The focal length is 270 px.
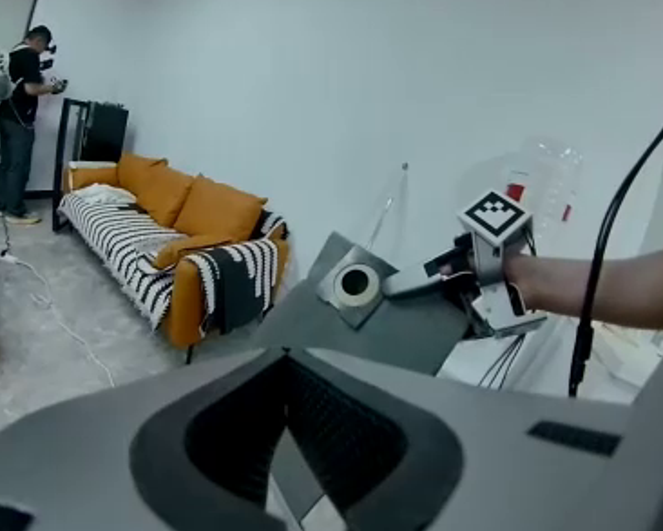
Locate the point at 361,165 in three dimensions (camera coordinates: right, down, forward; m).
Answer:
(0.153, -0.471, 1.266)

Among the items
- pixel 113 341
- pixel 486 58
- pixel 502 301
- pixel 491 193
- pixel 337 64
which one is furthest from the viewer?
pixel 337 64

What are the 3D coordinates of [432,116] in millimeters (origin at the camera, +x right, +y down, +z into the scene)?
(464, -631, 1089)

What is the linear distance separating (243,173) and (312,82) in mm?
677

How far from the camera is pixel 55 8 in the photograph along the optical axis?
996 mm

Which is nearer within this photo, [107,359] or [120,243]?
[107,359]

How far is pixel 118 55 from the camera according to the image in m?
1.723

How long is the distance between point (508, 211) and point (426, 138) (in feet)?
3.231

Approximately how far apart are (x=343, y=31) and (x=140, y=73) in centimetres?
211.3

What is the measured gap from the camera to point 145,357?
105.7 cm

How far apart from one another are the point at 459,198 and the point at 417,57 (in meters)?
0.668

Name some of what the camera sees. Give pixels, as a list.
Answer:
- sofa [174, 236]

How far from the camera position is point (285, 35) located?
1232 millimetres

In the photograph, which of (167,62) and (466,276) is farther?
(167,62)

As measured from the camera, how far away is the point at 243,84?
4.623 ft

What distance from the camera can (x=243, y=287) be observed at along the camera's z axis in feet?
3.705

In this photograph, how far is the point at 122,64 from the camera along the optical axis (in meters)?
1.804

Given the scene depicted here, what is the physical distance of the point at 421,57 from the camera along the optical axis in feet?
3.375
